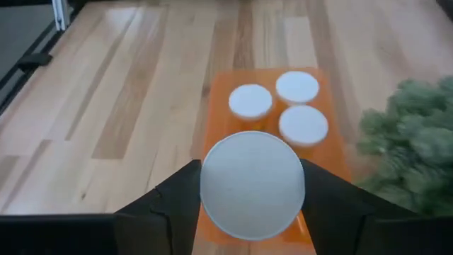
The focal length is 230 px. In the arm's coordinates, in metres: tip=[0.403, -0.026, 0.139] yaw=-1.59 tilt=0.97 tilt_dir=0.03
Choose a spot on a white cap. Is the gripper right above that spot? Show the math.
White cap: at (253, 185)
Going straight down, the gripper lands at: (249, 168)
Error right in the picture ≈ 0.001 m
Error up in the picture ≈ -0.012 m
Picture right, in the arm's axes = (cos(yaw), sin(yaw)) = (cos(-1.59), sin(-1.59)) = (-0.019, -1.000)
Picture up, in the arm's axes = (-sin(yaw), cos(yaw)) = (1.000, -0.019)
Move = error right × picture right + error up × picture up = 0.001 × (-0.019, -1.000) + (-0.012) × (1.000, -0.019) = (-0.012, -0.001) m
New position = tip + move = (0.403, -0.026) + (-0.012, -0.001) = (0.391, -0.027) m
Distance to move = √((-0.012)² + (-0.001)²) = 0.012 m
Lined up (within 0.02 m)? 0.012 < 0.02, so yes
